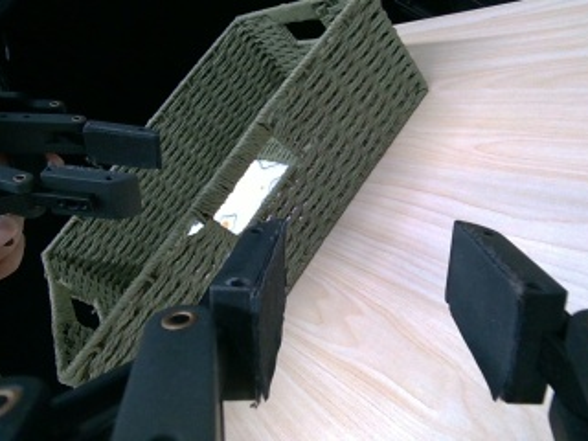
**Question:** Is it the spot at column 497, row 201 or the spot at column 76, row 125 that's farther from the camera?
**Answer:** The spot at column 497, row 201.

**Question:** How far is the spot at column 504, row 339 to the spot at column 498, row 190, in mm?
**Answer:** Approximately 236 mm.

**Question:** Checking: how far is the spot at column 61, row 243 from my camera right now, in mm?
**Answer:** Approximately 490 mm.

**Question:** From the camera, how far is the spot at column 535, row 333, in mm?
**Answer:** Approximately 68 mm.

